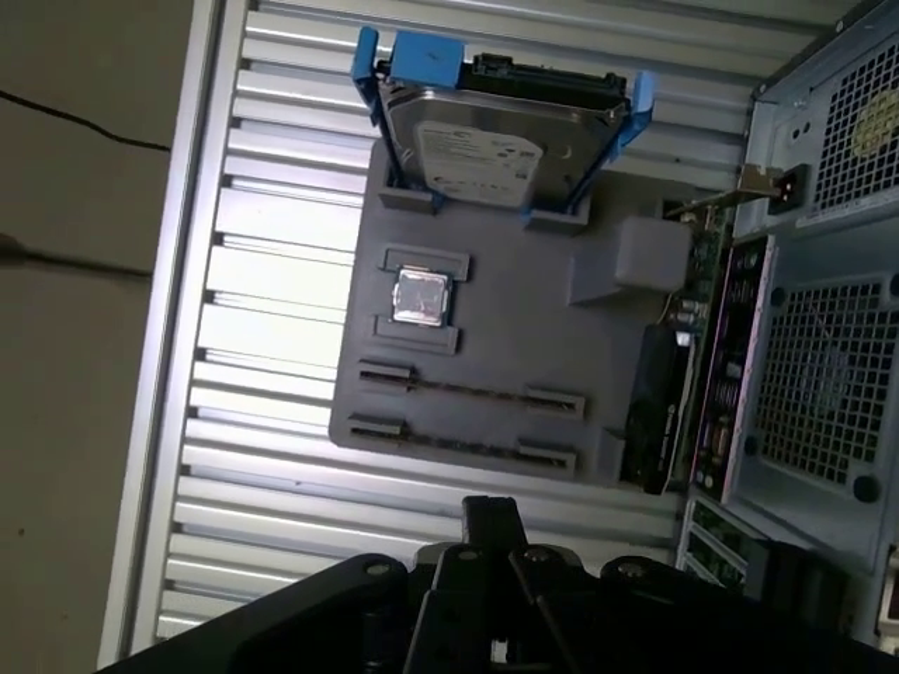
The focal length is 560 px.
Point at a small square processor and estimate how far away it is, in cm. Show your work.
Position in the image: (419, 291)
Edges: (394, 293), (448, 301)
Span in the image = √((448 - 394)² + (301 - 293)²) = 55 px
Physical span ≈ 3.5 cm
Distance from the camera = focal length · physical span / span in the image = 560 · 3.5 / 55 = 35.6 cm
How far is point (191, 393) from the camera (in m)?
0.374
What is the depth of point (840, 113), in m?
0.297
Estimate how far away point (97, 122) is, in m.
1.200
